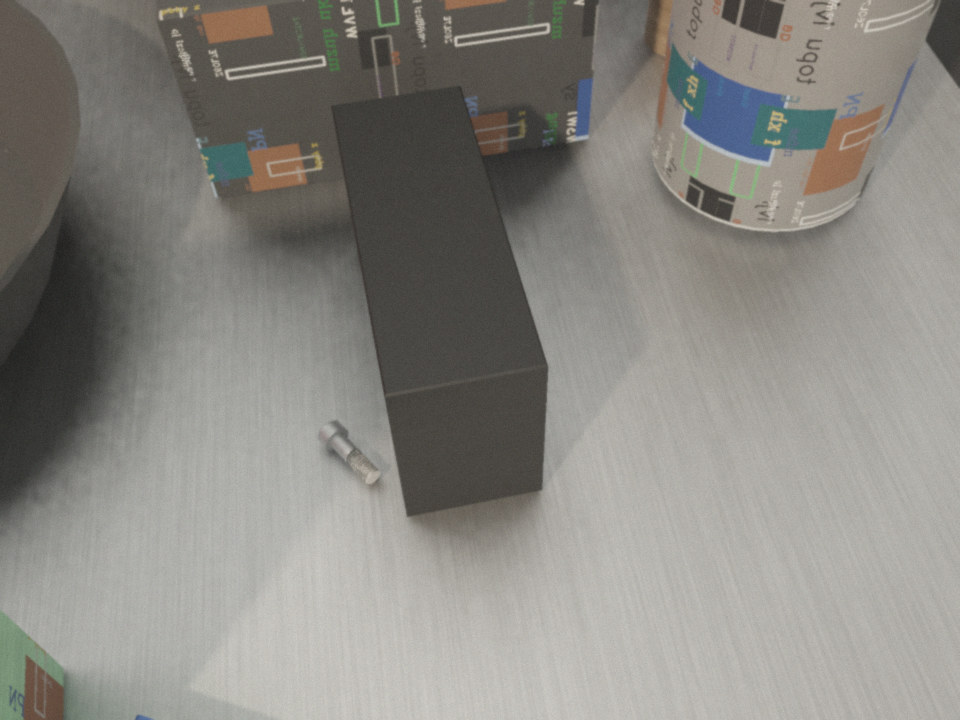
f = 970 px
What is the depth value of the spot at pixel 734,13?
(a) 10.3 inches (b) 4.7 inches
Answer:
a
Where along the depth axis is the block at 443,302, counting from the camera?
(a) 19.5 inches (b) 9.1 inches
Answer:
b
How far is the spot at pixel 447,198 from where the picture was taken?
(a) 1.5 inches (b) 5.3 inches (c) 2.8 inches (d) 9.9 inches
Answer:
d
